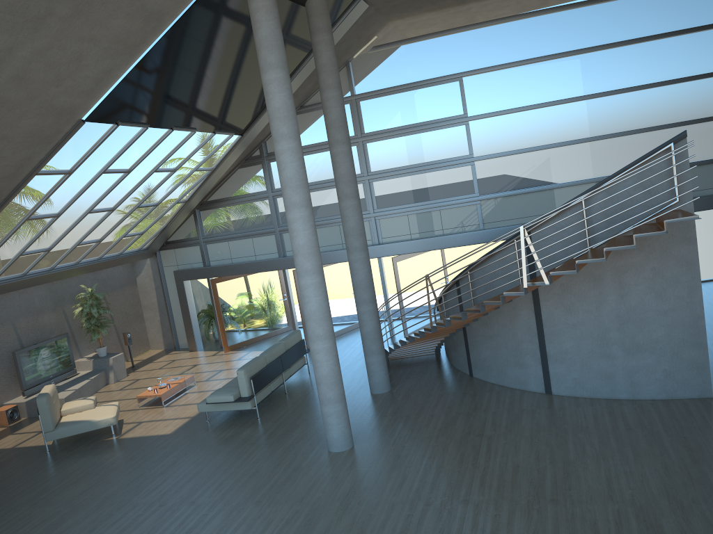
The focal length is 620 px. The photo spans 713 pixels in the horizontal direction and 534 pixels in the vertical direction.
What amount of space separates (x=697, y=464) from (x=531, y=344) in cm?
314

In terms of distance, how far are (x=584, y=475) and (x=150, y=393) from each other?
8.76m

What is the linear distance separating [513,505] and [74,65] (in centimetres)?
741

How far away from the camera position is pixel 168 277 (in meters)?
17.4

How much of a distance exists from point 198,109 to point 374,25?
14.8 feet

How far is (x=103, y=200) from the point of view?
12.0m

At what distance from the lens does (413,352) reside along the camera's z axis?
481 inches

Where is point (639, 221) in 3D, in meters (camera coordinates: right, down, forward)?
(3.79, -0.61, 8.27)

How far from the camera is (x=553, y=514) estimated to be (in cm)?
628

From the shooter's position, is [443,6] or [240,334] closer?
[443,6]

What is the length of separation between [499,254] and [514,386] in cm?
219

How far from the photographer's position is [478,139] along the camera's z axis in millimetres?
13722

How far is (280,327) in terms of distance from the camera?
17444 millimetres

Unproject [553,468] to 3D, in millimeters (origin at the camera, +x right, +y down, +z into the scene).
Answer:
(2305, 2362, 7236)

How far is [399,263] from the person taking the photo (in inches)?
561

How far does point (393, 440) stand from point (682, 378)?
4.09 metres

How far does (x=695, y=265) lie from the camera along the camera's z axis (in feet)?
27.0

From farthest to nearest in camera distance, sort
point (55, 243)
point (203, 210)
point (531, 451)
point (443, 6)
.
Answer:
point (203, 210), point (443, 6), point (55, 243), point (531, 451)

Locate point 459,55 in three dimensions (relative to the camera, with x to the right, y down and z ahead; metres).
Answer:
(2.27, -4.66, 13.56)

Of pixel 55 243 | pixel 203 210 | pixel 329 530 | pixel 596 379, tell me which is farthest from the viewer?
pixel 203 210

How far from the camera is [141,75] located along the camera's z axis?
29.3 ft

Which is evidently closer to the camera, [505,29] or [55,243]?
[55,243]

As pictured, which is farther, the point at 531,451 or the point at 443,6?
the point at 443,6
